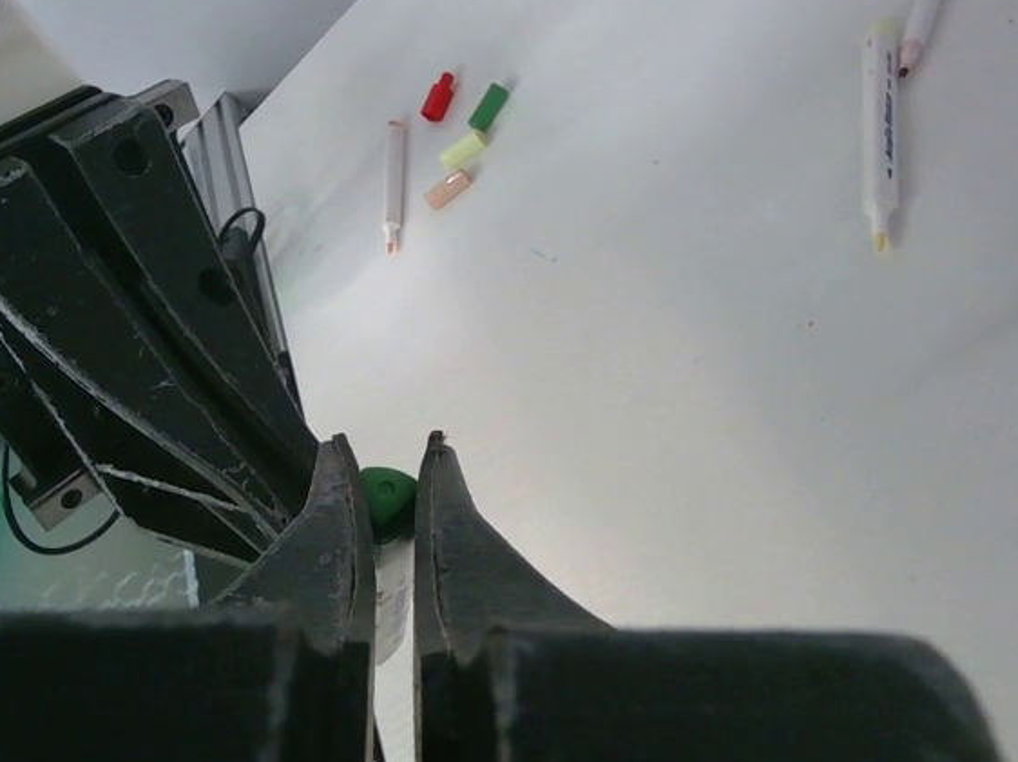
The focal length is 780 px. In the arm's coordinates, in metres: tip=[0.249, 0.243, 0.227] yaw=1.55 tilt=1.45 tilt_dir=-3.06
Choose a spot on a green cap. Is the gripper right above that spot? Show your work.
Green cap: at (386, 484)
Spot straight below the gripper: (770, 628)
Offset right in the picture ~ 0.014 m, after correcting for the viewing angle (in raw pixels, the point is left of the landing spot)
Offset up in the picture ~ -0.016 m, after correcting for the viewing angle (in raw pixels, the point is above the landing spot)
Picture right, in the arm's axes = (cos(yaw), sin(yaw)) = (cos(1.55), sin(1.55)) = (0.021, 1.000)
Picture up, in the arm's axes = (-sin(yaw), cos(yaw)) = (-1.000, 0.021)
Move = offset right * picture right + offset up * picture up = 0.014 * (0.021, 1.000) + (-0.016) * (-1.000, 0.021) = (0.016, 0.014) m
Goal = tip + move = (0.249, 0.243) + (0.016, 0.014) = (0.265, 0.257) m
Length of the move = sqrt(0.016**2 + 0.014**2) = 0.021 m
Lined up (within 0.02 m)? 0.021 >= 0.02, so no
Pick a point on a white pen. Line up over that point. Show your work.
White pen: at (883, 151)
Spot straight below the gripper: (770, 628)
Offset right in the picture ~ 0.090 m
Offset up in the picture ~ 0.177 m
Picture right, in the arm's axes = (cos(yaw), sin(yaw)) = (cos(1.55), sin(1.55)) = (0.021, 1.000)
Picture up, in the arm's axes = (-sin(yaw), cos(yaw)) = (-1.000, 0.021)
Move = offset right * picture right + offset up * picture up = 0.090 * (0.021, 1.000) + 0.177 * (-1.000, 0.021) = (-0.175, 0.094) m
Goal = tip + move = (0.249, 0.243) + (-0.175, 0.094) = (0.074, 0.337) m
Length of the move = sqrt((-0.175)**2 + 0.094**2) = 0.199 m
Already lined up (within 0.02 m)? 0.199 >= 0.02, so no
